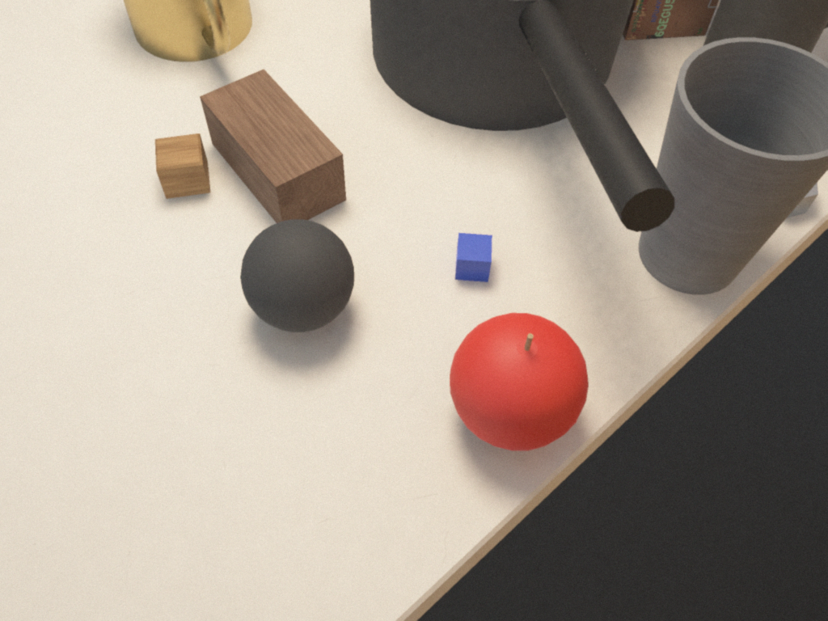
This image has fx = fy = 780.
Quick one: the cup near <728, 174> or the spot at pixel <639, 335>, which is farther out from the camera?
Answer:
The spot at pixel <639, 335>.
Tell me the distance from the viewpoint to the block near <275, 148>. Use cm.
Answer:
About 43.1cm.
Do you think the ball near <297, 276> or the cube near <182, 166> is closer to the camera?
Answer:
The ball.
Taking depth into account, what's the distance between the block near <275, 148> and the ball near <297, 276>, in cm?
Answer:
About 10.0cm.
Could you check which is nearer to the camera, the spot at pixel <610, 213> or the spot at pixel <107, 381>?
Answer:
The spot at pixel <107, 381>.
